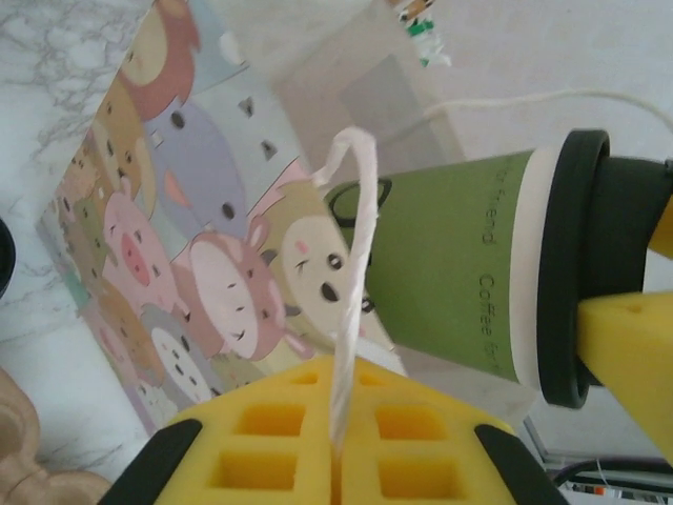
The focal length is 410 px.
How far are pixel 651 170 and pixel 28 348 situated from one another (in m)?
0.356

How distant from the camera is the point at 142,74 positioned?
15.2cm

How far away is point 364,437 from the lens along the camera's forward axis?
2.38 inches

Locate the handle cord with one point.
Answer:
(352, 317)

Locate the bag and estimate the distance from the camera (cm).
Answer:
(190, 242), 16.7 cm

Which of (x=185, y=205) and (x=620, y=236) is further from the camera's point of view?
(x=185, y=205)

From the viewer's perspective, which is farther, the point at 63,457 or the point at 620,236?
the point at 63,457

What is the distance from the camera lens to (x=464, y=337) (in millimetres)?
128

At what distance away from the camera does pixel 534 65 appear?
0.492m

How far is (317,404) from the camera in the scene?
69 millimetres

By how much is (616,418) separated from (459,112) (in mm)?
521

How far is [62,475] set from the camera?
24.2cm

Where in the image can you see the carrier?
(16, 453)

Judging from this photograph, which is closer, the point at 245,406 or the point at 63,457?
the point at 245,406

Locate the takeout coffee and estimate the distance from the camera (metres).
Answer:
[452,274], 0.123 metres

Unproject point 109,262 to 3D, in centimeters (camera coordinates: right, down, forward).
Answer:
(-12.6, 0.7, 22.9)

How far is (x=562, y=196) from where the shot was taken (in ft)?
0.351

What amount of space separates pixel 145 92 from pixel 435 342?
14.0 cm

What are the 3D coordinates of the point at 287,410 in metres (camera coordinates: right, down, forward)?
(-0.008, 0.027, 0.070)

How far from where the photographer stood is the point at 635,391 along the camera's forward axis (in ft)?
0.296

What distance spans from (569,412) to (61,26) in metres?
0.834
